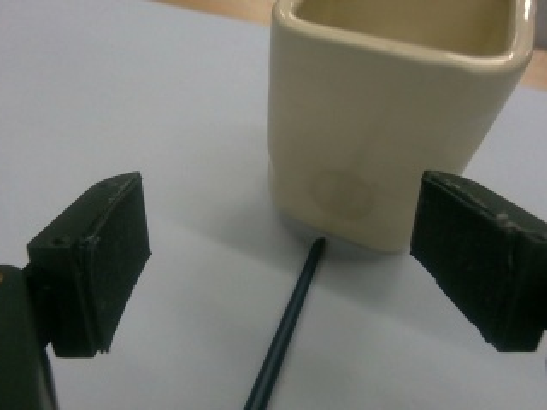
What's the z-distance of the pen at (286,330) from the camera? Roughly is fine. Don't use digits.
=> Sixteen centimetres.
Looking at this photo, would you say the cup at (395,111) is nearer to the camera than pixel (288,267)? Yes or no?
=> Yes.
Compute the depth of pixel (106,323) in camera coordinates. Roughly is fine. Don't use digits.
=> Eight centimetres.
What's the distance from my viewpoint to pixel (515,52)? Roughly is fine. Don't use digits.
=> Eleven centimetres.
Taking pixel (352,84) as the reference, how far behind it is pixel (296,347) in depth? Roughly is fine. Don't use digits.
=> Four centimetres.
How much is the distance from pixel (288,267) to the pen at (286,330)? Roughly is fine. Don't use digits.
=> Three centimetres.
